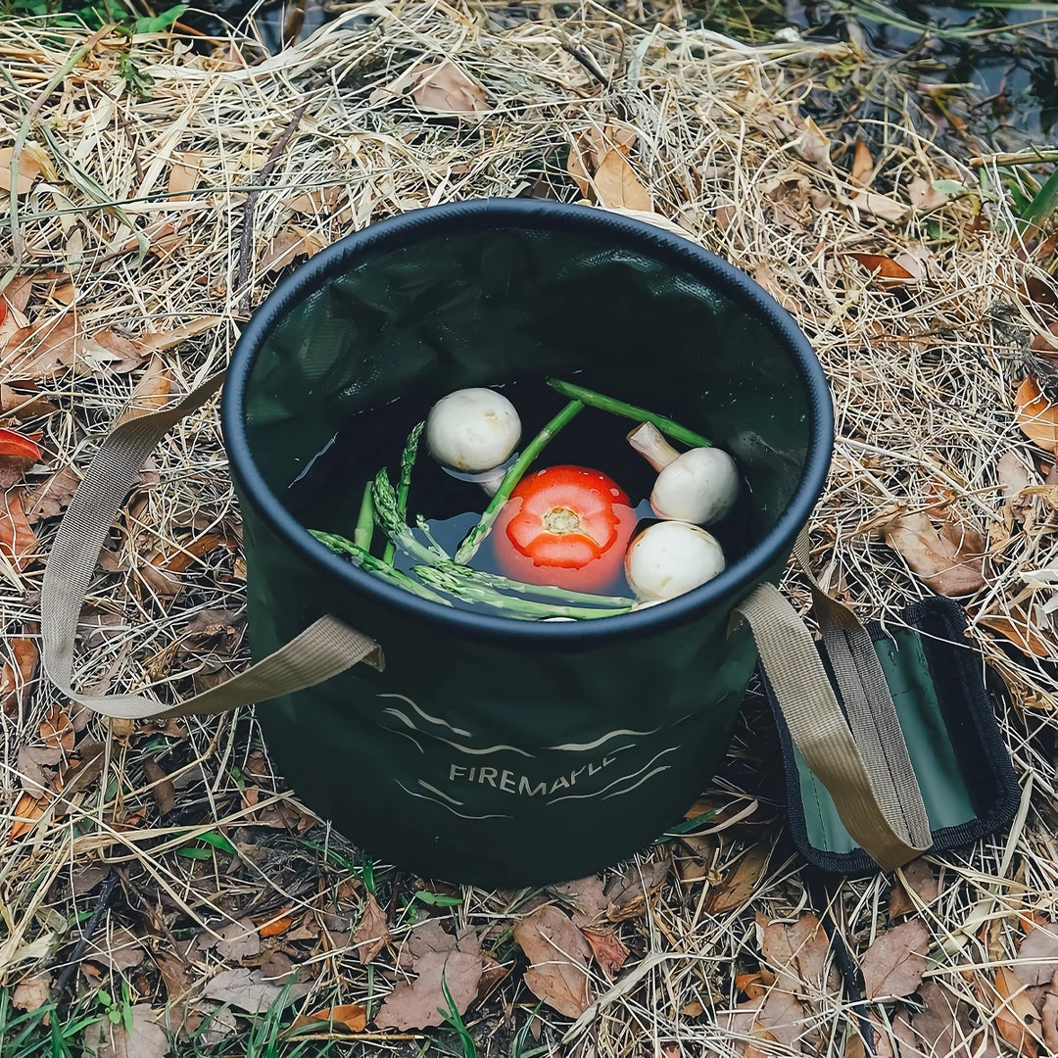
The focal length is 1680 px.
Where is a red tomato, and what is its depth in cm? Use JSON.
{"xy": [564, 529], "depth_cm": 84.6}
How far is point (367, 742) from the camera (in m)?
0.752
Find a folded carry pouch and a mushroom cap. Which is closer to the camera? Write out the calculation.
Folded carry pouch: pixel (912, 736), depth ≈ 88.3 cm
Mushroom cap: pixel (672, 559), depth ≈ 80.2 cm
Compare the depths: 80.2 < 88.3
Answer: mushroom cap
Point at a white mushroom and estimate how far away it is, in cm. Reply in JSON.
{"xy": [687, 478], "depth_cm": 83.1}
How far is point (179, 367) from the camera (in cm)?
99.1
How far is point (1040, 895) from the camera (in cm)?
85.7
